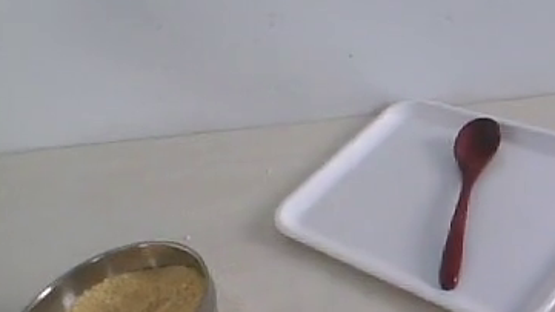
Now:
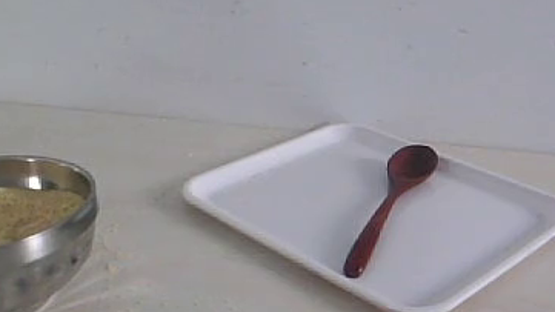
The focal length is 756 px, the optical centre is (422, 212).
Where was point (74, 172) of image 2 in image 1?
[184, 252]
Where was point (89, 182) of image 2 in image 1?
[200, 263]
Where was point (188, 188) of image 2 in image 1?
[279, 216]
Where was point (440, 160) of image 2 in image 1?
[503, 129]
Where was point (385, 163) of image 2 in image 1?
[452, 146]
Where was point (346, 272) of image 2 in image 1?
[442, 285]
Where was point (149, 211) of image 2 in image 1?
[252, 248]
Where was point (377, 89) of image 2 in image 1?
[427, 65]
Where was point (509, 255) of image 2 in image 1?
out of view
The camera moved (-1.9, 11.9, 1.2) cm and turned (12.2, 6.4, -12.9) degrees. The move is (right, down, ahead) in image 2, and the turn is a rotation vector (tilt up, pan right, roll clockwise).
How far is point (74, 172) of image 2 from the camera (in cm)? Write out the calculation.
Match in image 1: (184, 252)
Lens distortion: small
With the camera's turn undone = (184, 252) rotated by (-12.2, -6.4, 12.9) degrees = (58, 353)
Parallax in y = 353 - 172 = 181 px
Pixels from centre = 353 - 212 = 141 px
Depth = (focal length * move down - pixels from centre * move ahead) / parallax = (756 * 11.9 - 141 * 1.2) / 181 = (8996.4 - 169.2) / 181 = 8827.2 / 181 = 48.8 cm
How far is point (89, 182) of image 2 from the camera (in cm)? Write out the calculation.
Match in image 1: (200, 263)
Lens distortion: small
With the camera's turn undone = (200, 263) rotated by (-12.2, -6.4, 12.9) degrees = (71, 368)
Parallax in y = 368 - 182 = 186 px
Pixels from centre = 368 - 212 = 156 px
Depth = (focal length * move down - pixels from centre * move ahead) / parallax = (756 * 11.9 - 156 * 1.2) / 186 = (8996.4 - 187.2) / 186 = 8809.2 / 186 = 47.4 cm
